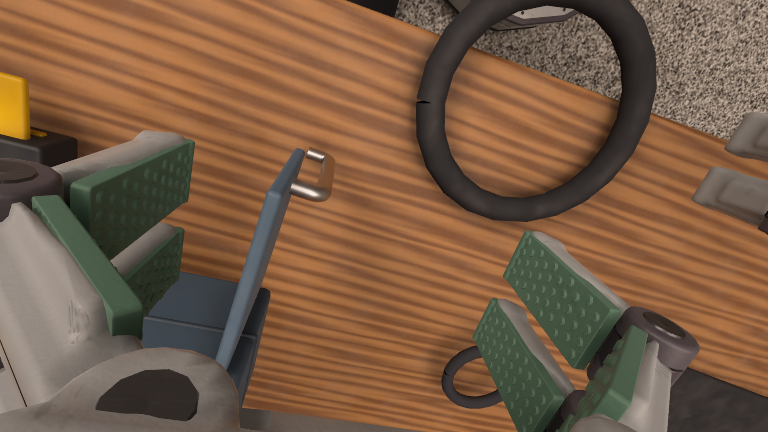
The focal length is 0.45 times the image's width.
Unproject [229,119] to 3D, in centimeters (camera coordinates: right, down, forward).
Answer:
(-19.9, -12.4, 46.4)

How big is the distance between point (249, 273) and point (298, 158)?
0.422 ft

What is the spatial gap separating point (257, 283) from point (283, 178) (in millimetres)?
107

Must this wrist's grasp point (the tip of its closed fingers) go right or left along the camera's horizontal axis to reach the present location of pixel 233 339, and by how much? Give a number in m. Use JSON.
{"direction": "left", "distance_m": 0.117}

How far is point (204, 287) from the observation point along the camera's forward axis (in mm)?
423

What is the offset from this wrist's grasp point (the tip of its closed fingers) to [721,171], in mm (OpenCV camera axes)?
(190, -37, 65)

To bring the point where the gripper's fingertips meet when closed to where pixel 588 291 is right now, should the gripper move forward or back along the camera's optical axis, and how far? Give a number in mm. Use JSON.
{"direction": "back", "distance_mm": 31}

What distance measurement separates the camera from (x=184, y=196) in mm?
110

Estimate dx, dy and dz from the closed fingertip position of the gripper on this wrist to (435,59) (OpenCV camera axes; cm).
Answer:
(7.1, -19.8, 29.9)

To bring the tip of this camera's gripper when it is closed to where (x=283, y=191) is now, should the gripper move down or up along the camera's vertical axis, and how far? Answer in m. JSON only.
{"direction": "up", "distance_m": 0.032}

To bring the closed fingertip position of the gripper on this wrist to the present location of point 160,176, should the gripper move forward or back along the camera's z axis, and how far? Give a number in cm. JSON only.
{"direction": "back", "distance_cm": 3.7}

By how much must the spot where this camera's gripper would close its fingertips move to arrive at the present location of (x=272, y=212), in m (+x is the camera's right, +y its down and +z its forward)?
(-0.071, -0.016, 0.137)

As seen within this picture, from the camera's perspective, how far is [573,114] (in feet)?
1.640

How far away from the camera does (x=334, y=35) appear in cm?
43.7

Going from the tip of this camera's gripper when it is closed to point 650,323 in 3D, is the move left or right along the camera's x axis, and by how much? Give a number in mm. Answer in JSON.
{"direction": "right", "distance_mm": 73}

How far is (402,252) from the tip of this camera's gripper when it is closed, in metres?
0.437

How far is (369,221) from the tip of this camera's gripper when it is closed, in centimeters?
40.9

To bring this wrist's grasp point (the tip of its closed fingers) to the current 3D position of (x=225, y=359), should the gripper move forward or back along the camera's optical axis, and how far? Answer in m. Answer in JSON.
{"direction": "forward", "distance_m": 0.185}

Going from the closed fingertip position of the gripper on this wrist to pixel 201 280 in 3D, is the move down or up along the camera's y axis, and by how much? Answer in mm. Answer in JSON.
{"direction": "down", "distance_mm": 64}

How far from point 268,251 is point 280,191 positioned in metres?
0.087
